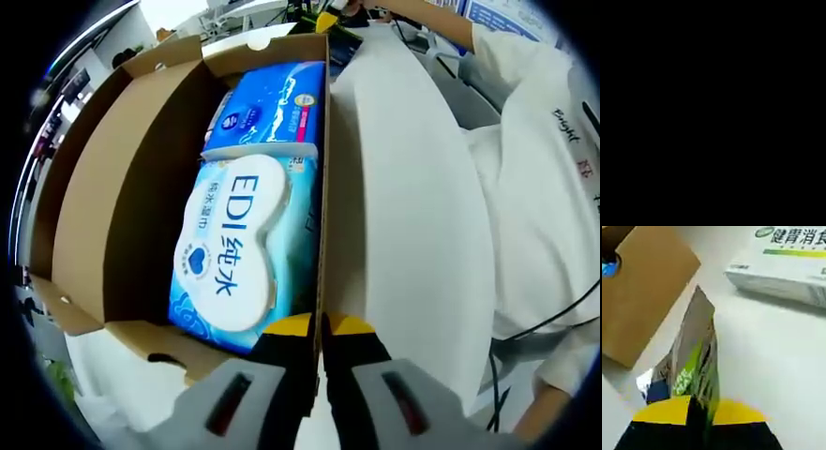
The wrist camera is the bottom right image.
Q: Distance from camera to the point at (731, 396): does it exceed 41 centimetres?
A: No.
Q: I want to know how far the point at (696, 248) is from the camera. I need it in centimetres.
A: 31.0 centimetres.
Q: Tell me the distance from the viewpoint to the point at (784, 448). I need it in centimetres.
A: 13.4 centimetres.
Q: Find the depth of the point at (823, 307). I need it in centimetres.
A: 16.3 centimetres.
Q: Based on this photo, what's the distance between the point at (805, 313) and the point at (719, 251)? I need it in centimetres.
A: 14.9 centimetres.
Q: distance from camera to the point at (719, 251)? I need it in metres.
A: 0.275 metres.
